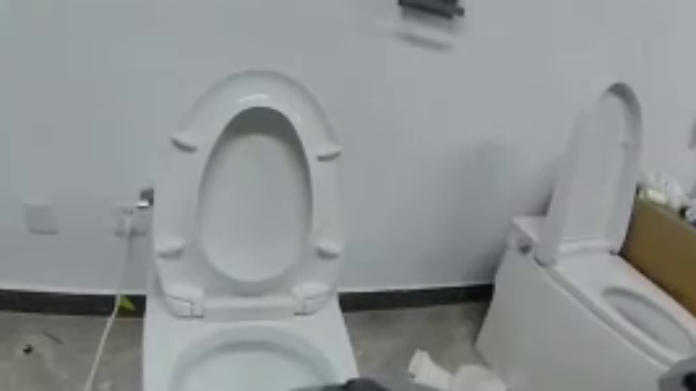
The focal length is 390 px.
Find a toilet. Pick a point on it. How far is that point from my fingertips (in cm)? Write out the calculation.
Where the fingertips would meet: at (355, 374), depth ≈ 11.0 cm
Toilet: at (243, 321), depth ≈ 72.0 cm
Forward = object depth - fingertip depth = 72.0 - 11.0 = 61.0 cm
Right of the fingertips ≈ -16.9 cm
Down from the fingertips ≈ 19.2 cm
Straight-line distance = √(forward² + right² + down²) = √(61.0² + (-16.9)² + 19.2²) = 66.1 cm
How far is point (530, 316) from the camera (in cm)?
103.8
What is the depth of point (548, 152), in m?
1.28
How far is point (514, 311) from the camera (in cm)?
109.9
